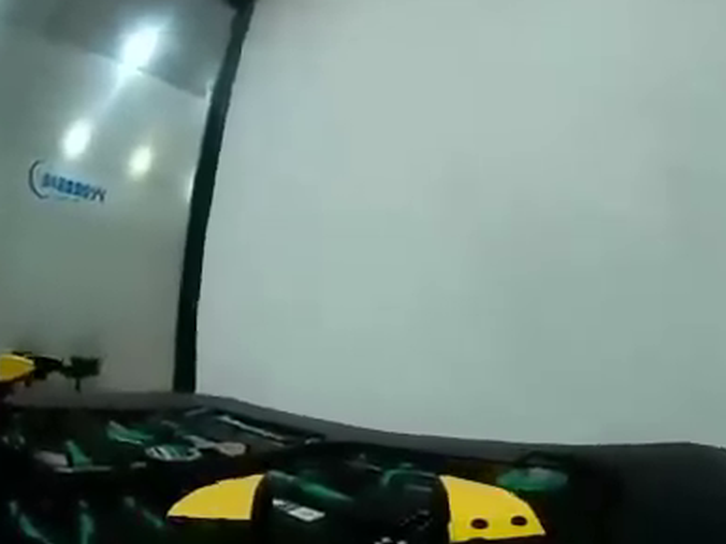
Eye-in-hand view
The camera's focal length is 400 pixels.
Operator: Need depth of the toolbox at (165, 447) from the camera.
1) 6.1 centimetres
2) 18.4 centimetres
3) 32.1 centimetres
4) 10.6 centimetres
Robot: 3)
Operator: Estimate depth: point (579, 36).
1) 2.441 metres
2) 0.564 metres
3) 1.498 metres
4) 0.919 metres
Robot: 2)
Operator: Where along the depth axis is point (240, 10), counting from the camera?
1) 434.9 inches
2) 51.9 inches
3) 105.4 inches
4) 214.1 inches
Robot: 2)
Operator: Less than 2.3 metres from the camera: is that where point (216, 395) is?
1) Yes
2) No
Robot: 1)
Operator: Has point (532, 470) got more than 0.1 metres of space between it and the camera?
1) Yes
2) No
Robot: 1)
